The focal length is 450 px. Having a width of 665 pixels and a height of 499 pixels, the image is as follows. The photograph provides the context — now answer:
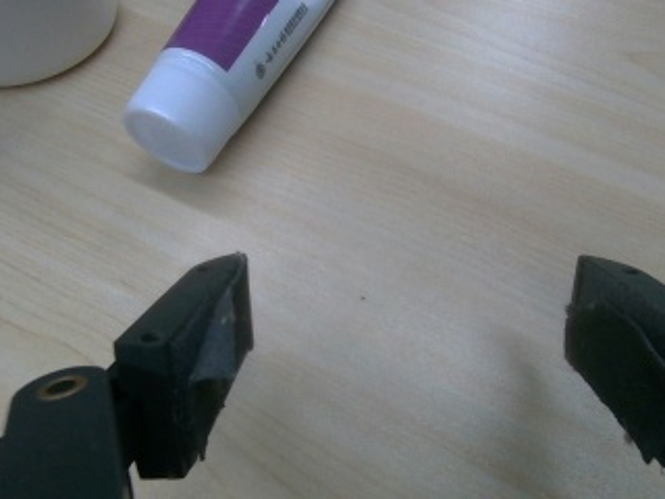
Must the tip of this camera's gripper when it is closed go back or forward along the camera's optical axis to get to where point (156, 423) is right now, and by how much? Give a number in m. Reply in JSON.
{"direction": "back", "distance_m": 0.045}

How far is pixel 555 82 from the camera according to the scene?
0.522ft

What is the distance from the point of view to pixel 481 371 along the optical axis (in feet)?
0.381

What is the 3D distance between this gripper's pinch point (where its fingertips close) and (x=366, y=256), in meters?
0.023

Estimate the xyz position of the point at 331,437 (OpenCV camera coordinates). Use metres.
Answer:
(0.000, 0.046, 0.112)

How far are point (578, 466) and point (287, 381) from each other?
75 millimetres

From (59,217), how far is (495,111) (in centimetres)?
14.7

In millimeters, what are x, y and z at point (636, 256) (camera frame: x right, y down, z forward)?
(90, 2, 127)

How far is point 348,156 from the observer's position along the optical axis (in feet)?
0.489

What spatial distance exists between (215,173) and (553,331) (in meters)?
0.113

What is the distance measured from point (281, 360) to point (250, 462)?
0.025m

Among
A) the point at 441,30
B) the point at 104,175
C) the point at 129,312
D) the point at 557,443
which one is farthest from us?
the point at 441,30

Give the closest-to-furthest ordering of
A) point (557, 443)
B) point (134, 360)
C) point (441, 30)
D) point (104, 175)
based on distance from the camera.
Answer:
point (134, 360), point (557, 443), point (104, 175), point (441, 30)

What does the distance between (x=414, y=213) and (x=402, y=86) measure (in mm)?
54

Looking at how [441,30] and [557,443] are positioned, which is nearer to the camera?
[557,443]

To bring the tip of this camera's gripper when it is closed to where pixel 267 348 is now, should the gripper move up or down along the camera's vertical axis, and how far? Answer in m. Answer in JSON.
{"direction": "down", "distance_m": 0.020}

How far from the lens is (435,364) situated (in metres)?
0.118

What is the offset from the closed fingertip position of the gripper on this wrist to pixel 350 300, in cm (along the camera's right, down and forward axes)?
(-1.2, 0.8, 1.6)

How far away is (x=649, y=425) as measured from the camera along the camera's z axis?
0.066 meters

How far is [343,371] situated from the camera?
119 mm

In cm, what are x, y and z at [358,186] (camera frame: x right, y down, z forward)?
(0.9, -2.0, 14.4)

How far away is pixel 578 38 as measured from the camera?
16.9 cm

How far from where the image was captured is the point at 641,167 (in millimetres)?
140

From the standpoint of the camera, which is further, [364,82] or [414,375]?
[364,82]

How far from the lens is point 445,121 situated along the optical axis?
0.503 ft

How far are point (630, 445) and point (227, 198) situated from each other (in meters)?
0.130
